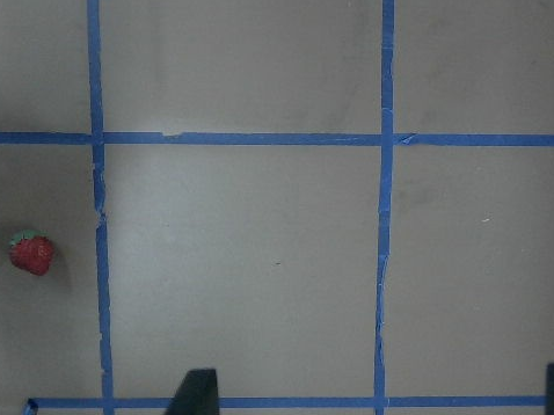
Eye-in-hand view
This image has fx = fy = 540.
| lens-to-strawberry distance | 43.1 cm |
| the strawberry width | 3.4 cm |
